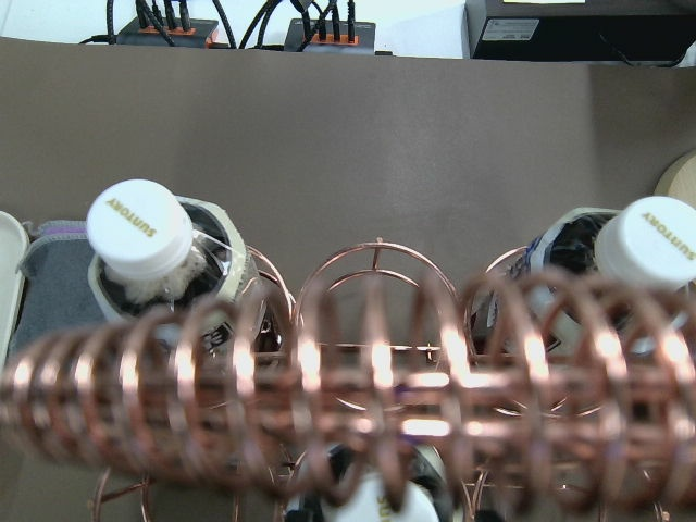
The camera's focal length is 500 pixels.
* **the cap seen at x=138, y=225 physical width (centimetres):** 3.0
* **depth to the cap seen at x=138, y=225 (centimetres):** 16.1
